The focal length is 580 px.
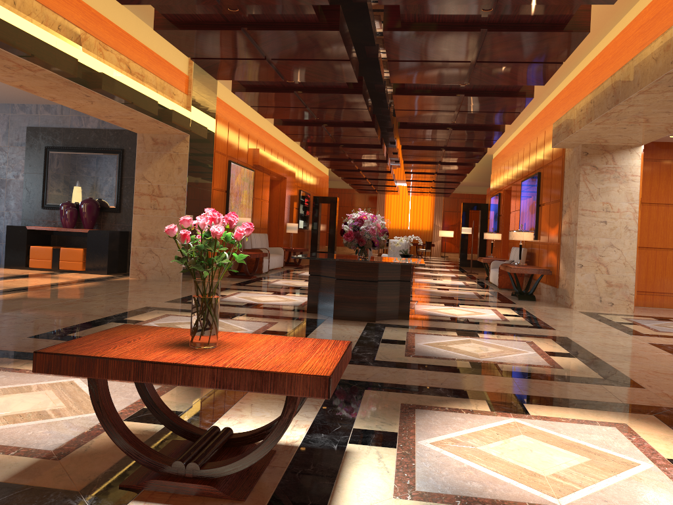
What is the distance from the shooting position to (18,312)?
20.9ft

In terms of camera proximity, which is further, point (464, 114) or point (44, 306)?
point (464, 114)

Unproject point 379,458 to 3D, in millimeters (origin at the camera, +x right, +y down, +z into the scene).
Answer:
(203, 1082, 2747)

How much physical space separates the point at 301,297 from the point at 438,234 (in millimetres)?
25672

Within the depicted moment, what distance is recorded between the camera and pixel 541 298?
11150mm

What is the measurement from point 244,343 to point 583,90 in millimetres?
8786

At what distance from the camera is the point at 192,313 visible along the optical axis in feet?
8.08

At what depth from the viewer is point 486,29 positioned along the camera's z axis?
625 cm

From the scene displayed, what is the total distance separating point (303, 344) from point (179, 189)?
8.77 metres

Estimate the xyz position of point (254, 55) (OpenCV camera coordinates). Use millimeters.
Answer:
(-1054, -2237, 7505)

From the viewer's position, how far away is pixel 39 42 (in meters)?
6.49

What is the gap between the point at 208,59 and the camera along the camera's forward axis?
779 centimetres

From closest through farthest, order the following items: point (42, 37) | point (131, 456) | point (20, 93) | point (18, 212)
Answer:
1. point (131, 456)
2. point (42, 37)
3. point (20, 93)
4. point (18, 212)

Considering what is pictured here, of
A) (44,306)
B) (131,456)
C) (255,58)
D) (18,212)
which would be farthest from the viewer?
(18,212)

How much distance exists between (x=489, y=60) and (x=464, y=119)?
3.62 metres

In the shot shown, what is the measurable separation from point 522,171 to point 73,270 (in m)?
10.6

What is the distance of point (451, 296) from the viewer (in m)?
10.7

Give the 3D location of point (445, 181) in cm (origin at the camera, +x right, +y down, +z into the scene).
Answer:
(421, -186, 2255)

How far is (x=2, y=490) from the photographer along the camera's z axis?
2.23 metres

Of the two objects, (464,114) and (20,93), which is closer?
(464,114)

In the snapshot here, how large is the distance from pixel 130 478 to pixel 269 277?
34.0 feet

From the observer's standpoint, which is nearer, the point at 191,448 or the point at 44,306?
the point at 191,448

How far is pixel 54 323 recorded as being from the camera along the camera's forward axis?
230 inches
